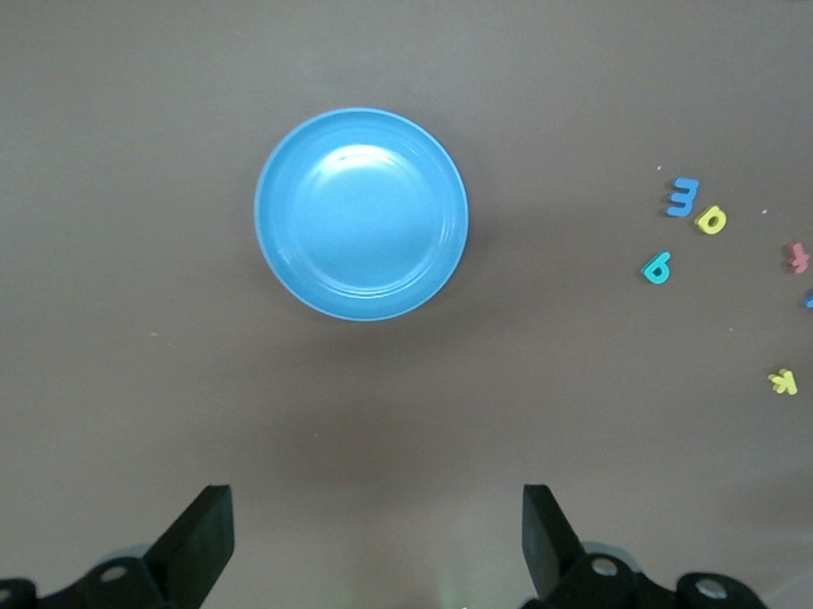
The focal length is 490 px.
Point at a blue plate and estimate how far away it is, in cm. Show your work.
Location: (362, 209)
Opposite edges: (362, 108), (362, 320)
Apparent size = 320 − 108 = 212 px
Actual size ≈ 19.8 cm
Depth = focal length × actual size / apparent size = 490 × 19.8 / 212 = 45.8 cm
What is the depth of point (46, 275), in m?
0.486
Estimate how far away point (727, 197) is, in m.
0.491
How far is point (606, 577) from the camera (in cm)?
10.0
